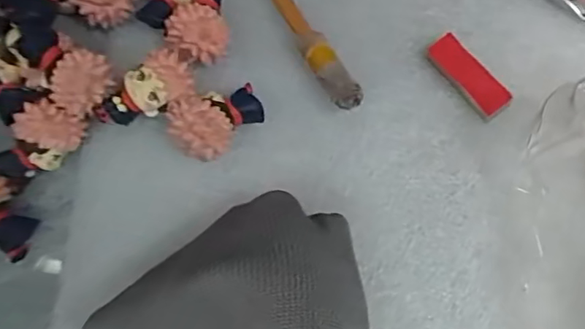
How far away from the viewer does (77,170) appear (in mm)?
196

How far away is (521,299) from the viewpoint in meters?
0.166

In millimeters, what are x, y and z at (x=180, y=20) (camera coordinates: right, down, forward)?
(-36, -47, 188)

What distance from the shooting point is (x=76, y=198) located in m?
0.194

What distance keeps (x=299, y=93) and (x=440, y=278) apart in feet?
0.263

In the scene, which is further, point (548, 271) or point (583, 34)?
point (583, 34)

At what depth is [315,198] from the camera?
0.599 feet

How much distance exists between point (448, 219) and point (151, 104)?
0.336 ft

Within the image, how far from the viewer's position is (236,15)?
0.684 ft

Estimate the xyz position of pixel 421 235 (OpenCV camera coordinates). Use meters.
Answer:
(0.042, 0.023, 0.177)

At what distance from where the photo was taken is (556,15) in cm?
20.0

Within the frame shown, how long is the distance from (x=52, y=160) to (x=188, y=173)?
0.043 m

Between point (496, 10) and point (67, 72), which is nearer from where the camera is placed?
point (67, 72)

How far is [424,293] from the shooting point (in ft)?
0.561

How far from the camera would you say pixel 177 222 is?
0.612ft

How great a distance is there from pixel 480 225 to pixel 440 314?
32 millimetres

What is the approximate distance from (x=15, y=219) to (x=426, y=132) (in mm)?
137

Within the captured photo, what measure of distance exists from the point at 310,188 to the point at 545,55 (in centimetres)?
9.7

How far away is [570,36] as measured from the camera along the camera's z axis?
19.7 cm

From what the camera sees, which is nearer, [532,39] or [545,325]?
[545,325]

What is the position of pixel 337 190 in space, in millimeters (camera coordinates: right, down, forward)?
(15, 9, 183)
